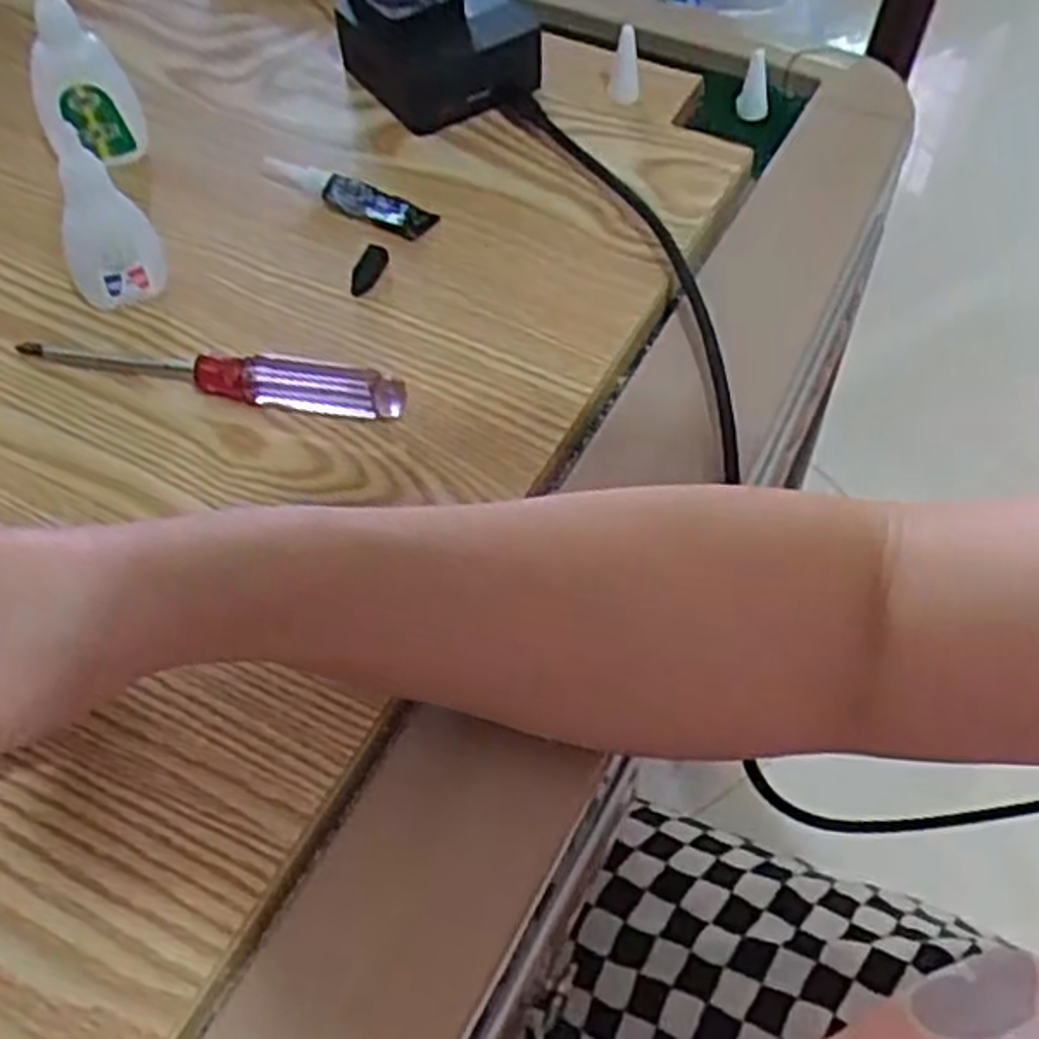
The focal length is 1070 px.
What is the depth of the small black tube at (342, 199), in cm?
46.3
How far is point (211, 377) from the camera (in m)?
0.394
